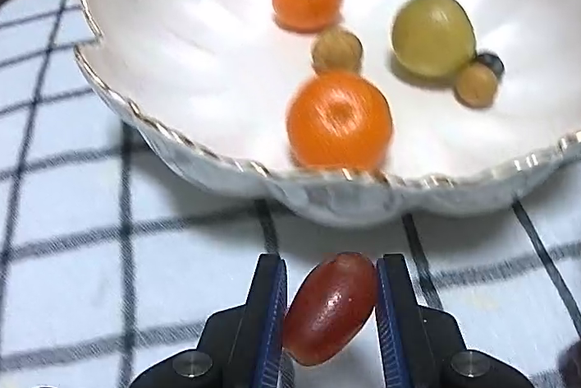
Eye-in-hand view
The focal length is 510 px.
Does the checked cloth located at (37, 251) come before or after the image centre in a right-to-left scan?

after

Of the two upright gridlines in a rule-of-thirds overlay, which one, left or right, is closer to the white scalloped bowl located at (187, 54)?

left

